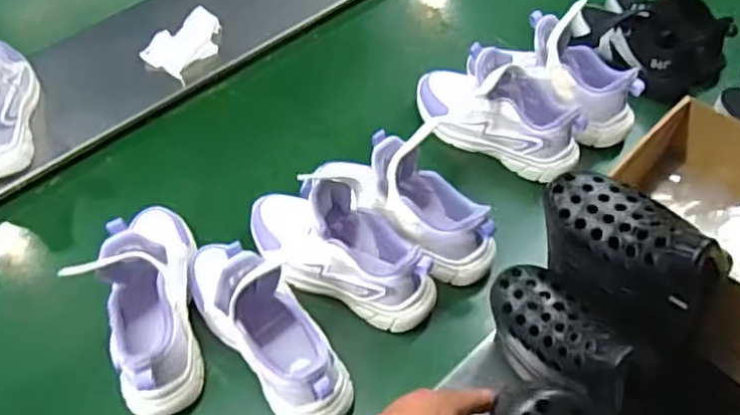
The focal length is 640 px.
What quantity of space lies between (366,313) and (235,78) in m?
0.45

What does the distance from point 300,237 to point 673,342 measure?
1.305ft

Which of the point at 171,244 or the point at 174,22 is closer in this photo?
the point at 171,244

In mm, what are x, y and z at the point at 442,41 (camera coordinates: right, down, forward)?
(120, -272, 1044)

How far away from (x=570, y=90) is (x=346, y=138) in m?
0.31

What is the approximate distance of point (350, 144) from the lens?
89.4 cm

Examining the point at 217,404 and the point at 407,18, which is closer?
the point at 217,404

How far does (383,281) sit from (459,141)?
290 millimetres

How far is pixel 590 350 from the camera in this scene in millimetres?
501

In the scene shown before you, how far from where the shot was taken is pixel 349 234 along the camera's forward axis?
767mm

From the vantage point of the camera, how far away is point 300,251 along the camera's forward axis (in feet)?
2.38

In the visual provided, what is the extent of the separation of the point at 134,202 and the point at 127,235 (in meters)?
0.22

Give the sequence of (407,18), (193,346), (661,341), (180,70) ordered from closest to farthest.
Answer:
1. (661,341)
2. (193,346)
3. (180,70)
4. (407,18)

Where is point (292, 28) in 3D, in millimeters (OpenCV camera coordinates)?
(-129, -295, 1049)

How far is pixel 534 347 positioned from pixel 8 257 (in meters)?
0.65

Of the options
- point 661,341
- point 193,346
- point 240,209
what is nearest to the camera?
point 661,341

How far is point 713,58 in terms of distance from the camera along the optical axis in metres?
0.92

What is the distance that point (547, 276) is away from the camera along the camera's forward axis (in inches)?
22.80

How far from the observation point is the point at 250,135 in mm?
906

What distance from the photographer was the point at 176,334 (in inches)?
25.46

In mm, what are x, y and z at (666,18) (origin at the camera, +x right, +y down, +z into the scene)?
(431, -275, 927)

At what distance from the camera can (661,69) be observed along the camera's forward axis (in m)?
0.92

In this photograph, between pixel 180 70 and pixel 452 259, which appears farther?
pixel 180 70
